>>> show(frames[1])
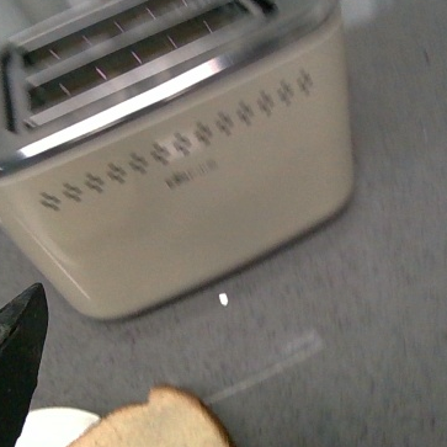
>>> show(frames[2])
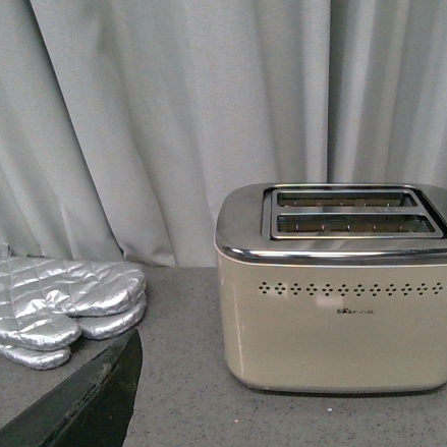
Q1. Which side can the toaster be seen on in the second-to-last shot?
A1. left

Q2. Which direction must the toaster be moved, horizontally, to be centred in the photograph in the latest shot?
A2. left

